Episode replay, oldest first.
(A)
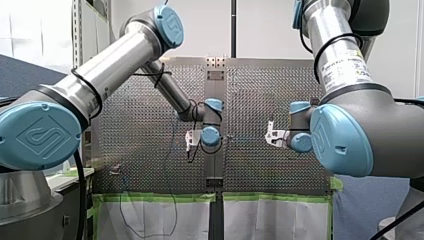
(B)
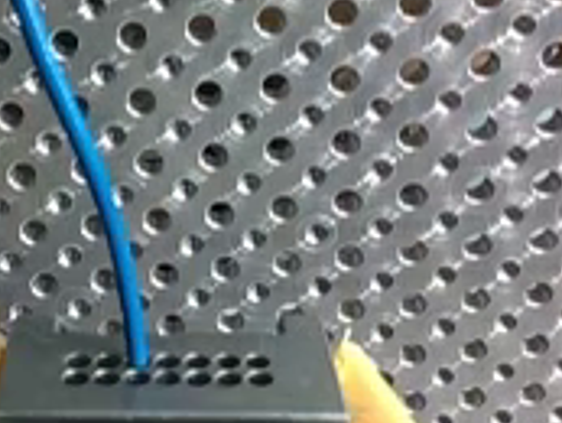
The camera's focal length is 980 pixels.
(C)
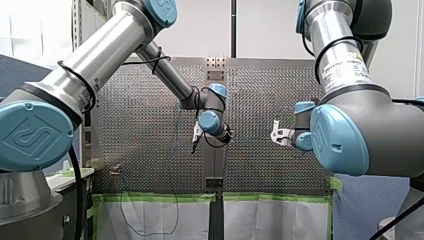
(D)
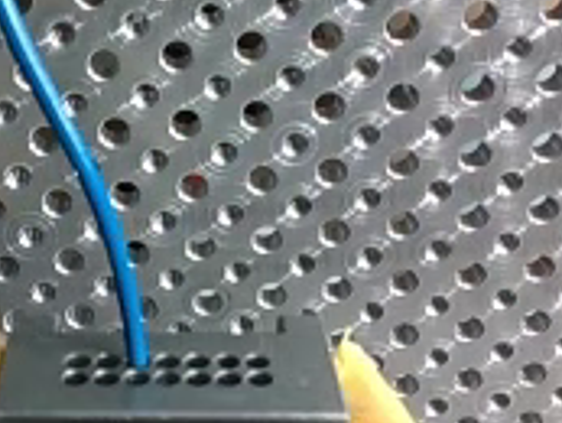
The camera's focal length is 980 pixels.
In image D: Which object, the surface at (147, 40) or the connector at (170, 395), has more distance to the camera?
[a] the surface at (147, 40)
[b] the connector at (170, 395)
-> a
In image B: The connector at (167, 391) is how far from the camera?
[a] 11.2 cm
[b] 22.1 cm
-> a
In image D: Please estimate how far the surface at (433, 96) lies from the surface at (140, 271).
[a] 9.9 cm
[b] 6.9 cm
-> a
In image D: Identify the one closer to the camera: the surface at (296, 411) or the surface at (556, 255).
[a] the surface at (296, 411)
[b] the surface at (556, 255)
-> a
